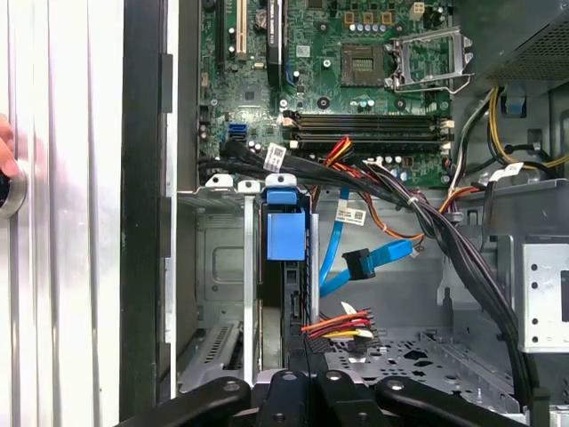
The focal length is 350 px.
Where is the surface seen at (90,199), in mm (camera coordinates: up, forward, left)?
(18, 356, 195)

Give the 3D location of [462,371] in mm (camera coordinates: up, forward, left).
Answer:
(-117, 265, -137)

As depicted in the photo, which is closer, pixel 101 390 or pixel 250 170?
pixel 250 170

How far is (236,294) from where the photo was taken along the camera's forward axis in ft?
1.145

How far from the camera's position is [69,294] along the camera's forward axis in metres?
0.353

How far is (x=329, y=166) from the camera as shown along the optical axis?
0.924 ft

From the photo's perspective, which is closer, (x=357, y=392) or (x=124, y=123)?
(x=357, y=392)

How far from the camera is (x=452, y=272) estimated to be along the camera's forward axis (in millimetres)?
297

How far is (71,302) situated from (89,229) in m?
0.076

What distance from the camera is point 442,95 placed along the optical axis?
342mm

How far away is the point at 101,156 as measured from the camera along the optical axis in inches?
14.02

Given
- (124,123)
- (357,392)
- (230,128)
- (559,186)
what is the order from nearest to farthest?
1. (357,392)
2. (124,123)
3. (559,186)
4. (230,128)

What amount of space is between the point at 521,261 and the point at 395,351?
15.9 cm

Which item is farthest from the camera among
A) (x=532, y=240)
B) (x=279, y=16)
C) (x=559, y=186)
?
(x=279, y=16)

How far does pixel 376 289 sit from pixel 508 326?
143 mm

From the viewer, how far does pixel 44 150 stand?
0.354 meters

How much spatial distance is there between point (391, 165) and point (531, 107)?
0.163 metres

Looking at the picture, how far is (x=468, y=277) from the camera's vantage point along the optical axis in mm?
233

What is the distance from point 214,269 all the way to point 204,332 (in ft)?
0.201

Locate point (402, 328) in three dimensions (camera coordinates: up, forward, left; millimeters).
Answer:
(-112, 354, -121)

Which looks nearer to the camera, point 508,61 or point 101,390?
point 508,61

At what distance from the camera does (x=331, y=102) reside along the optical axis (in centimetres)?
34.2

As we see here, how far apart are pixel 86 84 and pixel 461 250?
37.8 cm
